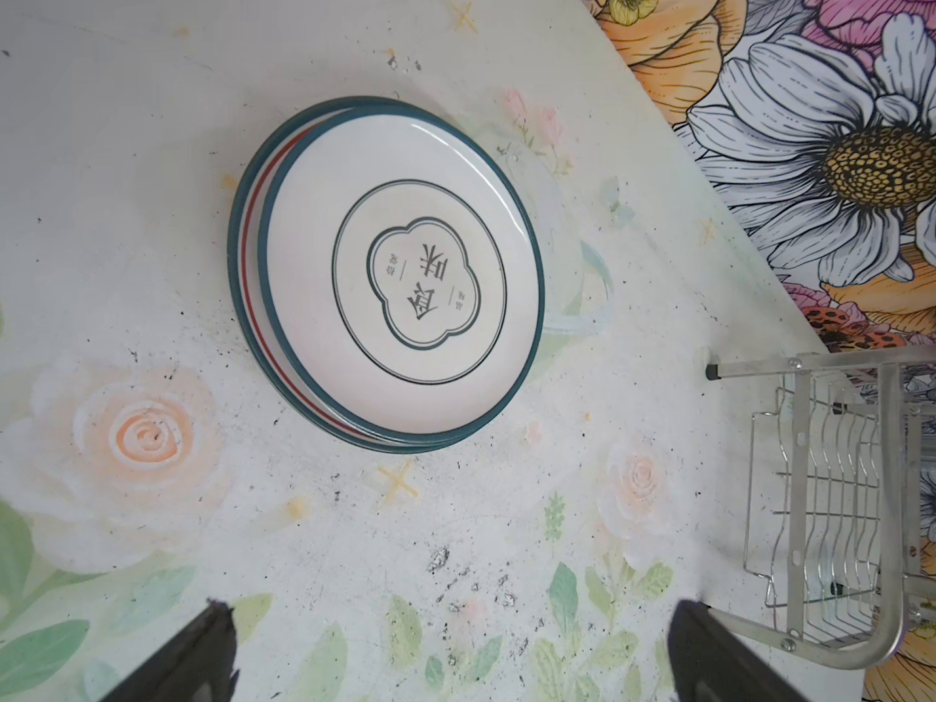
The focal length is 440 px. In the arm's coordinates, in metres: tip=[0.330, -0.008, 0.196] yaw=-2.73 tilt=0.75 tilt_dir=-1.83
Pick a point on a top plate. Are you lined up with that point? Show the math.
Top plate: pixel (398, 257)
Where the gripper would land if lowered vertically: (289, 504)
Error right in the picture ≈ 0.049 m
Error up in the picture ≈ 0.132 m
Picture right, in the arm's axes = (cos(yaw), sin(yaw)) = (cos(-2.73), sin(-2.73)) = (-0.916, -0.400)
Picture up, in the arm's axes = (-sin(yaw), cos(yaw)) = (0.400, -0.916)
Move = error right × picture right + error up × picture up = 0.049 × (-0.916, -0.400) + 0.132 × (0.400, -0.916) = (0.008, -0.141) m
Goal = tip + move = (0.330, -0.008) + (0.008, -0.141) = (0.338, -0.149) m
Distance to move = √(0.008² + (-0.141)²) = 0.141 m
Lined up (within 0.02 m)? 0.141 ≥ 0.02, so no
